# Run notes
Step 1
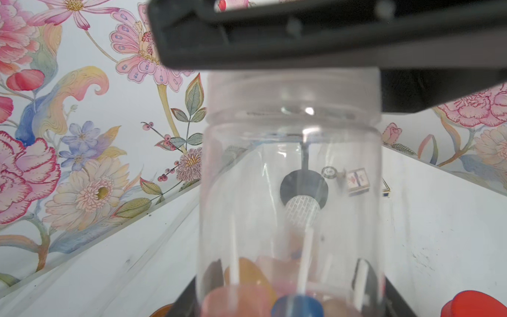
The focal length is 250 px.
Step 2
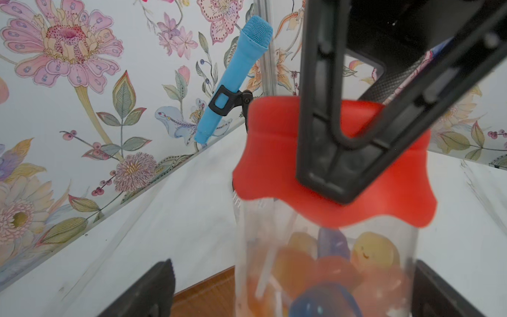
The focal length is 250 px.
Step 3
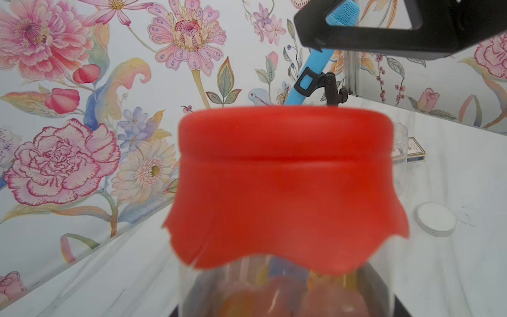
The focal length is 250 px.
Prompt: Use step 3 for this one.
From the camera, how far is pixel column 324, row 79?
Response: 16.8in from the camera.

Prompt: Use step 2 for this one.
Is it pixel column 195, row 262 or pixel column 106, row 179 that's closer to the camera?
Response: Pixel column 195, row 262, I think.

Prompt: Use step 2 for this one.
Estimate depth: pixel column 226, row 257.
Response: Somewhere near 16.4in.

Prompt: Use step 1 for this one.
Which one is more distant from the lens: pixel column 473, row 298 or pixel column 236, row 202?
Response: I'd go with pixel column 473, row 298.

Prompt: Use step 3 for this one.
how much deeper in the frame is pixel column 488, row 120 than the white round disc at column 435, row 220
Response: 6.8in more distance.

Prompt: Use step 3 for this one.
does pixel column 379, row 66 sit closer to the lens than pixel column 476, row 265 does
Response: no

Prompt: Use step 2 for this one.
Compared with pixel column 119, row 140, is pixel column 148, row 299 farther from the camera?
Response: no

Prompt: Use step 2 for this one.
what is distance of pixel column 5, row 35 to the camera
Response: The camera is 15.3in from pixel column 5, row 35.

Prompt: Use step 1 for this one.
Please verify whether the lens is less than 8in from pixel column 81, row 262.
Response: no

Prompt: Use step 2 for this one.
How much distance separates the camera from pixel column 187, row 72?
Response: Roughly 24.4in.

